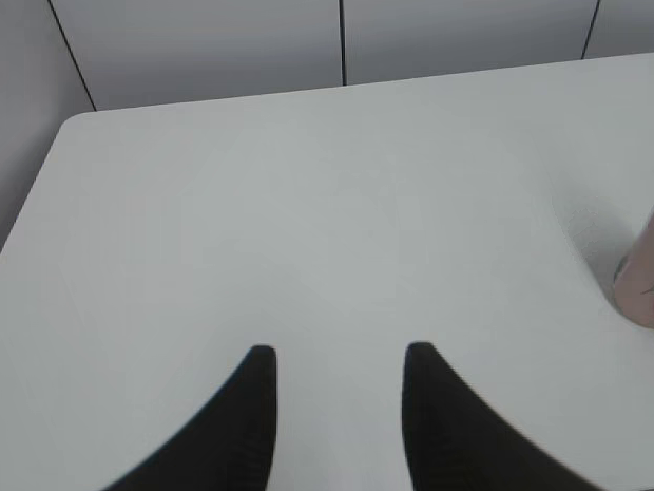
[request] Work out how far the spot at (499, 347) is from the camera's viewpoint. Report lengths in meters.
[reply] 0.407 m.
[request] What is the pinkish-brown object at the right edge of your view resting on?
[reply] The pinkish-brown object is resting on the pale tabletop.
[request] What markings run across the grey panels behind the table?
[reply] Thin dark vertical lines
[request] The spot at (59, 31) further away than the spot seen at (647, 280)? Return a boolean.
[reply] True
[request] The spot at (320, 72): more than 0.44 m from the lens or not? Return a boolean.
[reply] True
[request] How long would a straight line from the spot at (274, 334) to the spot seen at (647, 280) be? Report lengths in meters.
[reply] 0.288 m.
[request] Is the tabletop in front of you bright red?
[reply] No, the tabletop is white or pale grey.
